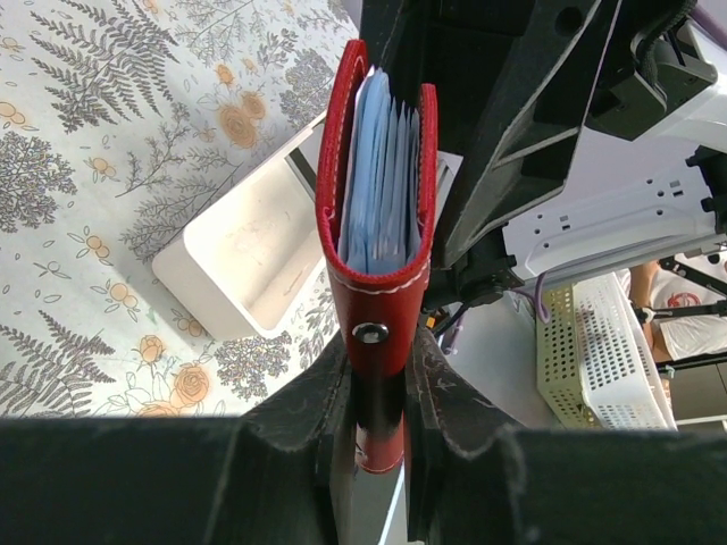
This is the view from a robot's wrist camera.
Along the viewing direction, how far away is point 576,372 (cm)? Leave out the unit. 83.0
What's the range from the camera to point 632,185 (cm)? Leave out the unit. 46.9
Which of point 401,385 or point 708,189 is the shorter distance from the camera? point 401,385
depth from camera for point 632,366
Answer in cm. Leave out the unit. 75.2
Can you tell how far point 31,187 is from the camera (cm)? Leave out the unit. 31.8
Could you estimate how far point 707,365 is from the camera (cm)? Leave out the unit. 427.1
